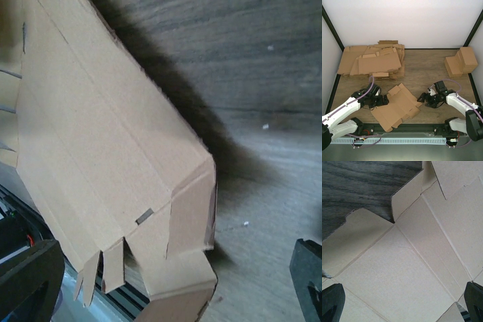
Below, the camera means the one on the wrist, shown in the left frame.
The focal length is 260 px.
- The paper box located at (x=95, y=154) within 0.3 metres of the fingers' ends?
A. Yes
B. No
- A
